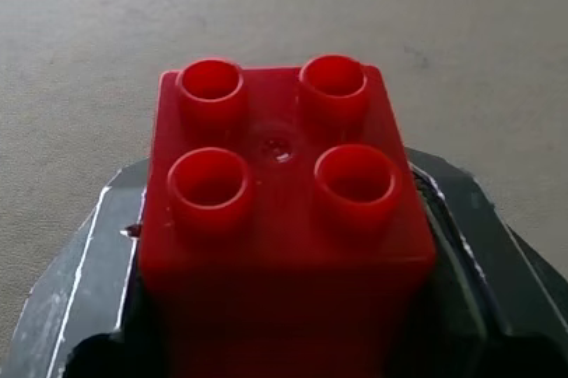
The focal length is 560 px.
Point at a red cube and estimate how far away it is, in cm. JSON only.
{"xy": [286, 247], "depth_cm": 6.1}
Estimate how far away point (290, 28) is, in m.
0.146
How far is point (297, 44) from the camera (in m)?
0.141
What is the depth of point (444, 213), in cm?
6.7
